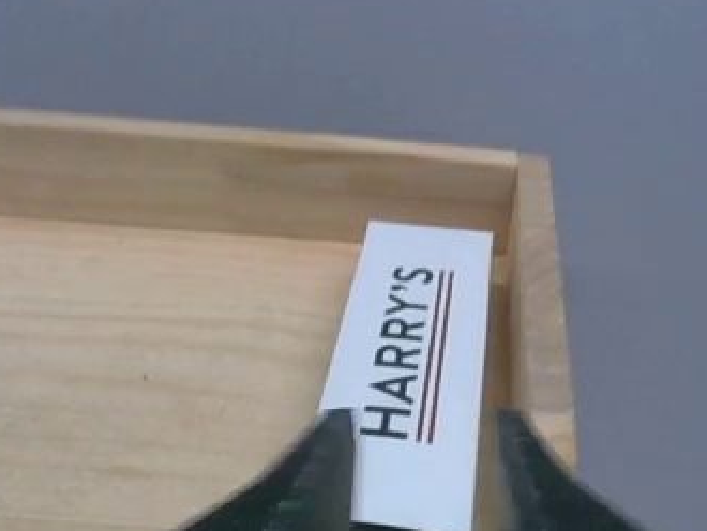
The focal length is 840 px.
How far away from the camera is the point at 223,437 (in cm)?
32.6

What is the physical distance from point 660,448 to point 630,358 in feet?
0.356

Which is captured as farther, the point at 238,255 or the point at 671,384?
the point at 671,384

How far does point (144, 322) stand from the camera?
37.9 centimetres

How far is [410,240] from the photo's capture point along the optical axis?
372 millimetres

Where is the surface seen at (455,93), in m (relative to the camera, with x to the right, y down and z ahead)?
(0.060, -0.100, 0.496)

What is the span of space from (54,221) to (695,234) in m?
0.384

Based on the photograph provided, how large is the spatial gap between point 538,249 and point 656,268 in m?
0.253

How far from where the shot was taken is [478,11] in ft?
1.530

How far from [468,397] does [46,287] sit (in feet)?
0.688

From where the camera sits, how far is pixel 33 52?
51.2 centimetres

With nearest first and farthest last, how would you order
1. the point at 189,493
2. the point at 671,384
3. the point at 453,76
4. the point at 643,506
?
the point at 189,493, the point at 453,76, the point at 671,384, the point at 643,506

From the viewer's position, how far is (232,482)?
1.011 ft

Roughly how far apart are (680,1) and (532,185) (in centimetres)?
16.3

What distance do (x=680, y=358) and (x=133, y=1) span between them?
0.434 meters

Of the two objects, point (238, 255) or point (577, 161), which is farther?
point (577, 161)

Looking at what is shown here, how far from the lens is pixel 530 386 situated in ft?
0.904

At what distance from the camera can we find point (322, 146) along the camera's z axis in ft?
1.320

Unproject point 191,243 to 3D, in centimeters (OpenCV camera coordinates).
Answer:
(-7.8, -1.0, 42.6)

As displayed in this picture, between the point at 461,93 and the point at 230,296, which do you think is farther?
the point at 461,93

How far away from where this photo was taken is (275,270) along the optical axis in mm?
409

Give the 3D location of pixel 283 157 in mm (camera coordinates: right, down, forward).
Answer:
(-31, -50, 406)

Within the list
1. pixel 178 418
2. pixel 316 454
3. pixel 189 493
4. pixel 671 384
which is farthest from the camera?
pixel 671 384
